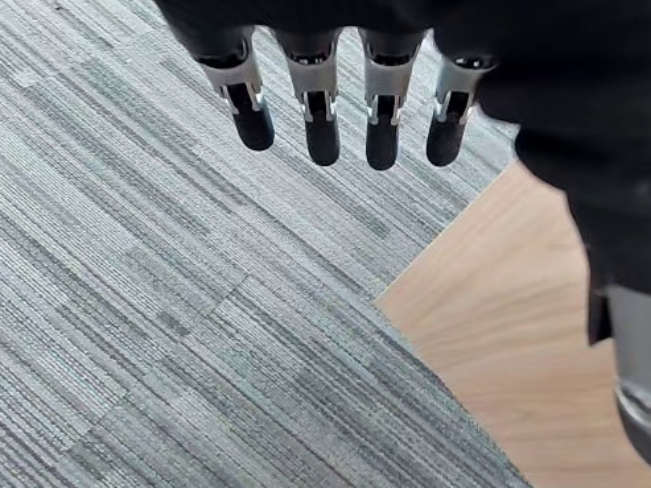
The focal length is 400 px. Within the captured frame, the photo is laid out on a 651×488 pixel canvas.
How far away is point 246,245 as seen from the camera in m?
0.65

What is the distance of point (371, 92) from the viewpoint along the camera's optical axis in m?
0.14

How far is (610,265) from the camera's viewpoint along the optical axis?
0.158 ft

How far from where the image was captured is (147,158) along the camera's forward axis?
2.236ft

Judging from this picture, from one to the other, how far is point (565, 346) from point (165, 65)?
79.9 centimetres

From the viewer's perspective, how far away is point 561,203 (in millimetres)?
272

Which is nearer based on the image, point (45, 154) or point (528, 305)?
point (528, 305)

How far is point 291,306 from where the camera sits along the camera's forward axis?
62.1cm

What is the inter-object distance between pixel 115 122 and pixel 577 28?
0.78m

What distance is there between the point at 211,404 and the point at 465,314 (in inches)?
13.49

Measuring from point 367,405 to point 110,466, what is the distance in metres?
0.32

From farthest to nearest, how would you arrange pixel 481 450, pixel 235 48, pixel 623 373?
pixel 481 450, pixel 235 48, pixel 623 373

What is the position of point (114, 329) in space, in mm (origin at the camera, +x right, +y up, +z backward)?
(-269, -109, -552)

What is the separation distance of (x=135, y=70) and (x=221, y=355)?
1.774 feet

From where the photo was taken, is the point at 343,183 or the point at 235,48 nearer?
the point at 235,48

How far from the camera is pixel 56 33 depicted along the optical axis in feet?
2.47

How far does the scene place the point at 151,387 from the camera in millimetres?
532

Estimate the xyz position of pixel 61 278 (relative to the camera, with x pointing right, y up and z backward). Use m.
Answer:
(-0.341, -0.045, -0.566)

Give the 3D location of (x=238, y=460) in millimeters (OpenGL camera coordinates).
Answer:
(-105, -267, -516)

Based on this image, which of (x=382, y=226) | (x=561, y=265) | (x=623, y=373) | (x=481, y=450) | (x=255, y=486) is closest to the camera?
(x=623, y=373)

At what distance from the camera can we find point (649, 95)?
34 mm

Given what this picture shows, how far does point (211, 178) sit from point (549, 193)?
551 millimetres

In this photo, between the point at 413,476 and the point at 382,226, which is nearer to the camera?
the point at 413,476
